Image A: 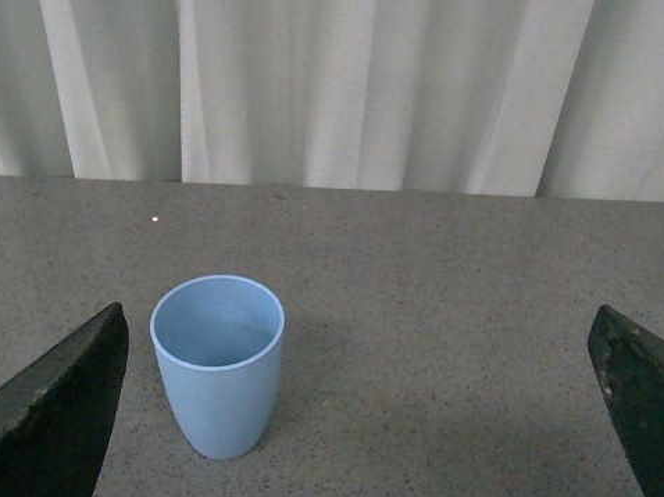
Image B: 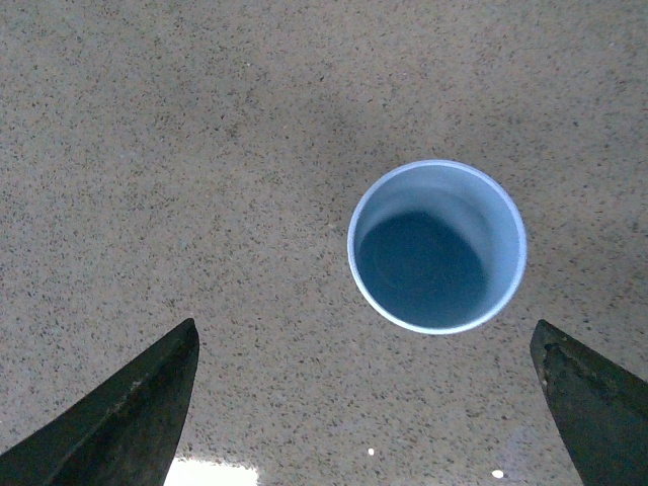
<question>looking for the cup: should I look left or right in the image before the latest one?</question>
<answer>left</answer>
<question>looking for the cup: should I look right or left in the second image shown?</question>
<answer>right</answer>
